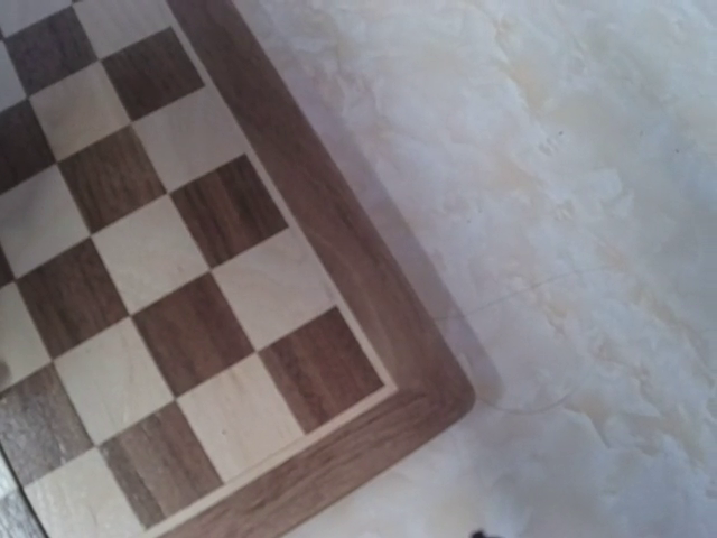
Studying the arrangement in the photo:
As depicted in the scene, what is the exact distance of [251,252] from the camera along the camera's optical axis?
0.187 meters

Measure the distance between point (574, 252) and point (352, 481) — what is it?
12.9 cm

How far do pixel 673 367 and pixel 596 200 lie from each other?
0.079 m

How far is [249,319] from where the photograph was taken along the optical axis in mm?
182

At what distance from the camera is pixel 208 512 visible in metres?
0.167

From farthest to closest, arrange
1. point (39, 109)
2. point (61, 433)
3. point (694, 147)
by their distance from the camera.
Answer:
point (694, 147), point (39, 109), point (61, 433)

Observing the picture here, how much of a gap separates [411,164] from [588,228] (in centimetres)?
8.0

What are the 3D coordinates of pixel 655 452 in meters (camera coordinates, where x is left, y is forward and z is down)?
(-0.125, 0.214, 0.076)

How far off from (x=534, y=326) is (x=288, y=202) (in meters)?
0.107

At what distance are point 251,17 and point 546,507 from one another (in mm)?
235

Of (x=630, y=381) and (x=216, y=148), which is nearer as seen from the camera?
(x=216, y=148)

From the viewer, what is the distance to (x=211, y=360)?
0.581ft

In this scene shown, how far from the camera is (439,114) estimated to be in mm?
234

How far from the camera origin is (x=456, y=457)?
205 mm

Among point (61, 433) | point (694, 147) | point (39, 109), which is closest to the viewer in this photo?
point (61, 433)

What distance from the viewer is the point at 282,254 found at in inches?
7.39

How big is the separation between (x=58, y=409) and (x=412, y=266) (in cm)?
13.5

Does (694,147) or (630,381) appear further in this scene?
(694,147)

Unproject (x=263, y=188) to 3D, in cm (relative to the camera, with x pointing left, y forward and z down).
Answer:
(3.0, 19.2, -2.7)

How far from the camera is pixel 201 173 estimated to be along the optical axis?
19.0cm

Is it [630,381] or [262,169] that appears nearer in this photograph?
[262,169]

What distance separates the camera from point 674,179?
0.798 feet

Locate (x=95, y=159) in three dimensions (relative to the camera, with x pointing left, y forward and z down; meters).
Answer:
(0.089, 0.187, -0.038)
